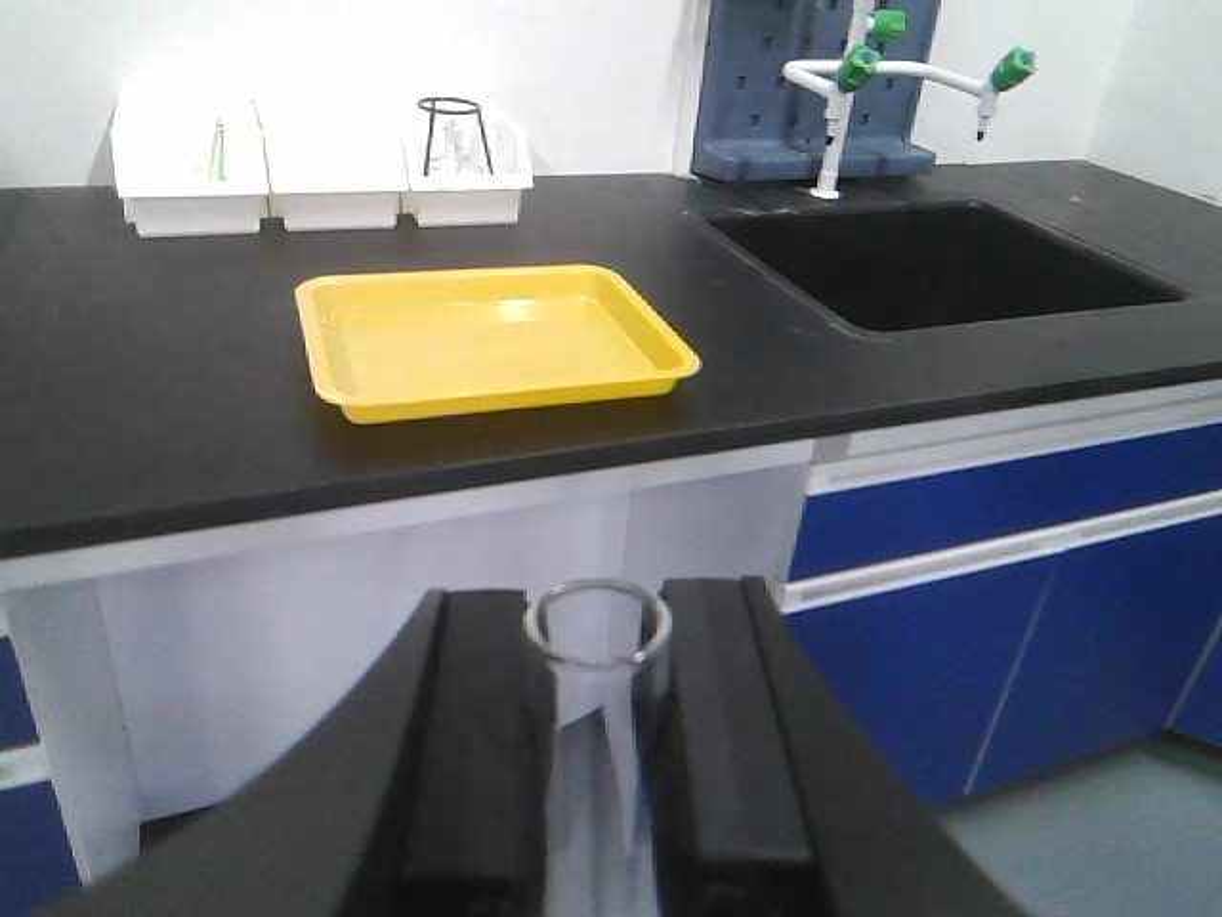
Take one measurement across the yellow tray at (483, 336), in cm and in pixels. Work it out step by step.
Actual span ~ 33.2 cm
Opposite edges: (307, 354), (659, 319)
Span in the image = sqrt((659 - 307)**2 + (354 - 319)**2) = 354 px
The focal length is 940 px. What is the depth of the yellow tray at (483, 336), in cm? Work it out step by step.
Distance from the camera = focal length * actual span / span in the image = 940 * 33.2 / 354 = 88.2 cm
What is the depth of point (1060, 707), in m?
1.330
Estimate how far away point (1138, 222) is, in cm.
146.4
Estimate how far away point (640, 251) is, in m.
1.177
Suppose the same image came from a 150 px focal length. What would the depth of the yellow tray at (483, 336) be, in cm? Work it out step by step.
Distance from the camera = focal length * actual span / span in the image = 150 * 33.2 / 354 = 14.1 cm
